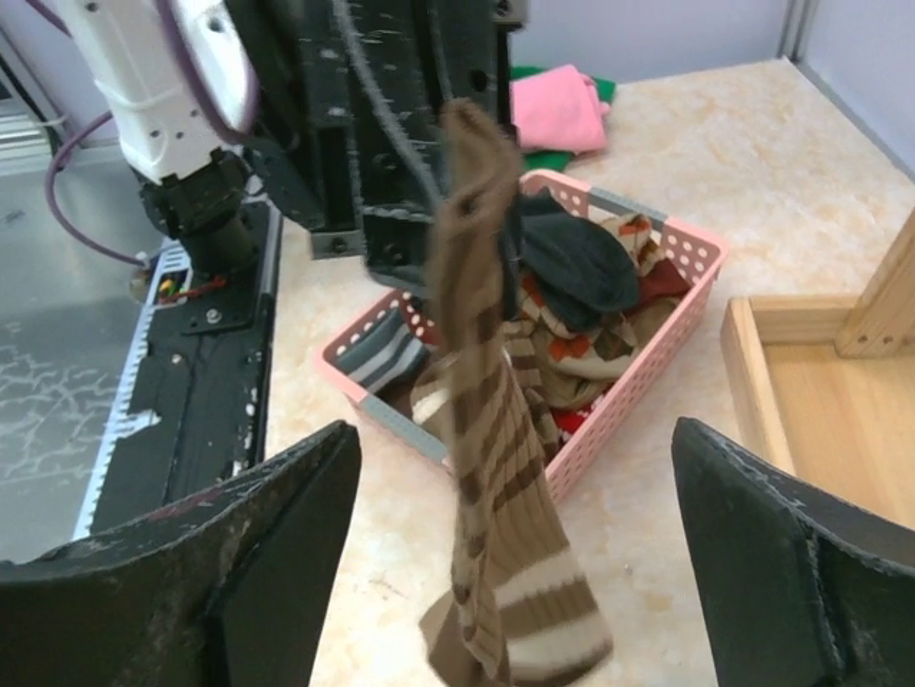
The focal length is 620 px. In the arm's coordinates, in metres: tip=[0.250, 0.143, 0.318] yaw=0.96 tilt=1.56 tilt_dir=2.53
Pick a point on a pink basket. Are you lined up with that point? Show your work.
Pink basket: at (694, 250)
Going straight down, the gripper lands at: (519, 470)
Error right in the image ≈ 0.138 m
Error up in the image ≈ 0.331 m
Image right, in the arm's axes = (cos(yaw), sin(yaw)) = (cos(0.96), sin(0.96)) = (0.574, 0.819)
Image up, in the arm's axes = (-sin(yaw), cos(yaw)) = (-0.819, 0.574)
Move = error right * image right + error up * image up = 0.138 * (0.574, 0.819) + 0.331 * (-0.819, 0.574) = (-0.192, 0.303) m
Goal = tip + move = (0.250, 0.143) + (-0.192, 0.303) = (0.058, 0.446) m
Length of the move = sqrt((-0.192)^2 + 0.303^2) = 0.359 m
Lined up (within 0.02 m)? 0.359 >= 0.02, so no
